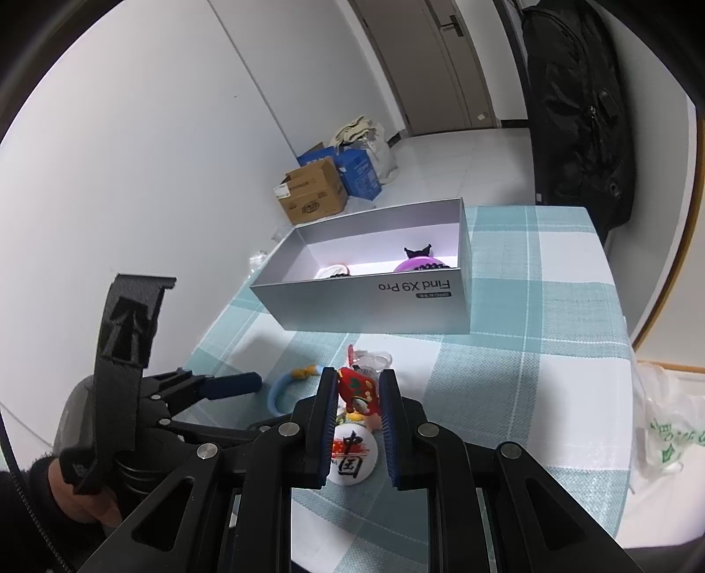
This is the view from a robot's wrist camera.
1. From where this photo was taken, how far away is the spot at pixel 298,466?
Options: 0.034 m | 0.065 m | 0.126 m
0.065 m
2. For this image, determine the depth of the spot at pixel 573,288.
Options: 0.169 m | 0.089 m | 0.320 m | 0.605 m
0.169 m
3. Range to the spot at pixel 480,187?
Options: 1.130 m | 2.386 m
1.130 m
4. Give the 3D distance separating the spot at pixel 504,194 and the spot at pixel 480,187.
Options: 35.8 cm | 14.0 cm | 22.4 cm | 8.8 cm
14.0 cm
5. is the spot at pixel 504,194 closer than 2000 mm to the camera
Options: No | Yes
Yes
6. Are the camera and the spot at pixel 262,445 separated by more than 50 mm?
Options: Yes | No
Yes
